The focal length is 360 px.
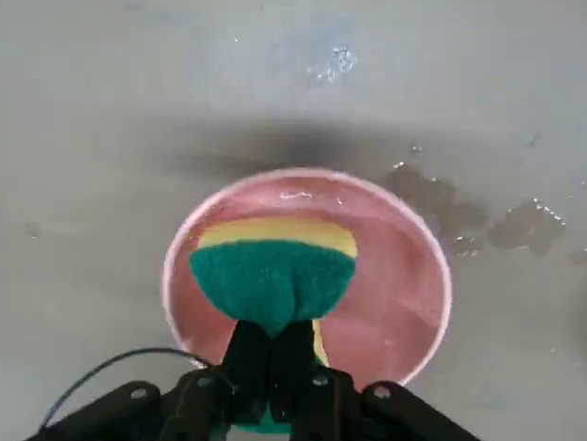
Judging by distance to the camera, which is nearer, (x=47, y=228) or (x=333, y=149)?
(x=333, y=149)

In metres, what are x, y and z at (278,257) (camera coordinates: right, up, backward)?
(-0.006, -0.014, -0.139)

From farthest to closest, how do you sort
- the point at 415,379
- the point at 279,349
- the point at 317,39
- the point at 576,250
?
the point at 415,379
the point at 576,250
the point at 317,39
the point at 279,349

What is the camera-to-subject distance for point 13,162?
0.215m

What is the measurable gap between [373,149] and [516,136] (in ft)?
0.254

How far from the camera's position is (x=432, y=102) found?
193 mm

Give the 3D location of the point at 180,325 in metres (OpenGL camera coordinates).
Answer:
(-0.057, -0.053, -0.183)

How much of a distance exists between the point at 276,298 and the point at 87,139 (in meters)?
0.153

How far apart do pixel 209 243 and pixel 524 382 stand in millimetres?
241

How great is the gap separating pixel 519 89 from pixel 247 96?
0.471 ft

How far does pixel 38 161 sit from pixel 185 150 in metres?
0.089

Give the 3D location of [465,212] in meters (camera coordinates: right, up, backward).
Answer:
(0.100, 0.004, -0.210)

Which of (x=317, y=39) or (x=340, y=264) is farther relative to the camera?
(x=317, y=39)

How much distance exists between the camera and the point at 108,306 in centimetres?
24.3

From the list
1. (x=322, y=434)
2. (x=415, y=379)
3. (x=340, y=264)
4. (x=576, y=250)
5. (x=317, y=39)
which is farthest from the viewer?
(x=415, y=379)

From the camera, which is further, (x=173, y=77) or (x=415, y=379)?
(x=415, y=379)

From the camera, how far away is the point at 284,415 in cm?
11.1

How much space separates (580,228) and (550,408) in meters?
0.135

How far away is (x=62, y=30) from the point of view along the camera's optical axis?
191mm

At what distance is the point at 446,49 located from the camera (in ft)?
0.605

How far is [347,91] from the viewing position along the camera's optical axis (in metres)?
0.193

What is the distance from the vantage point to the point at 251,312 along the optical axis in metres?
0.136

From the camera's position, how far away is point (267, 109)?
7.80 inches
